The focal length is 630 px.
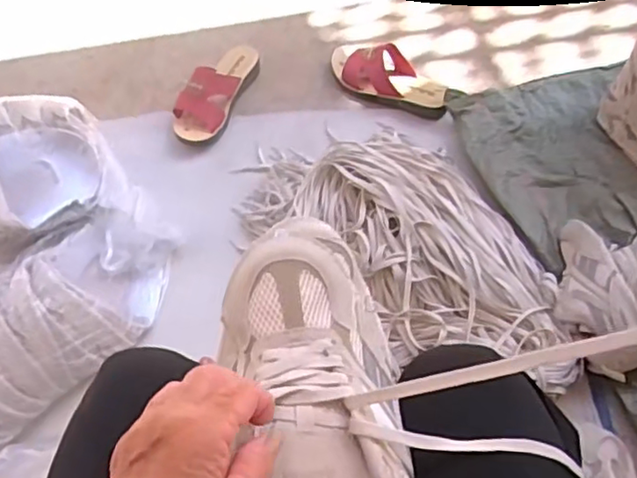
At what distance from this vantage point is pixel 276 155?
3.471 ft

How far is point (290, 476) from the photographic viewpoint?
361mm

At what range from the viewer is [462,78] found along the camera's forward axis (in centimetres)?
116.1

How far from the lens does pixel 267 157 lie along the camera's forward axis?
1056 mm

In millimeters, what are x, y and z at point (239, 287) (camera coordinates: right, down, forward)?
(-54, 33, 429)

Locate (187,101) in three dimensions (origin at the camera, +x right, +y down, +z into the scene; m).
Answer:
(-0.226, -0.238, 1.085)

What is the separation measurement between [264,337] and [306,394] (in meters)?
0.049

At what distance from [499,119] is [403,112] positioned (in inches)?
6.65

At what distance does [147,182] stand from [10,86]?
16.91 inches

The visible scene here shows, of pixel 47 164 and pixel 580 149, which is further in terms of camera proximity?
pixel 580 149

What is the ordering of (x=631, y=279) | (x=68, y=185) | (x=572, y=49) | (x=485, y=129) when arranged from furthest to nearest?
(x=572, y=49), (x=485, y=129), (x=68, y=185), (x=631, y=279)

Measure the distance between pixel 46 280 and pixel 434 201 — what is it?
0.514 m

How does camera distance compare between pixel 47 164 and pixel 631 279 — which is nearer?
pixel 631 279

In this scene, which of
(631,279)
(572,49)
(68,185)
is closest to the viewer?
(631,279)

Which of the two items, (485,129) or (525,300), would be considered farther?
(485,129)

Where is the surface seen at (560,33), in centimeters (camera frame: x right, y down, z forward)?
(45.5, -38.6, 118.1)

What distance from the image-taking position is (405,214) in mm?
831

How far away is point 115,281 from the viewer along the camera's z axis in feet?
2.912

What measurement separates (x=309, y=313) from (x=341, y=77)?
797 millimetres

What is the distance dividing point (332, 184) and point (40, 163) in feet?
1.352

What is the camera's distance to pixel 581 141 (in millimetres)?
1067

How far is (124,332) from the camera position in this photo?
840 mm

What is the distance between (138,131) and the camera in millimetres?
1060
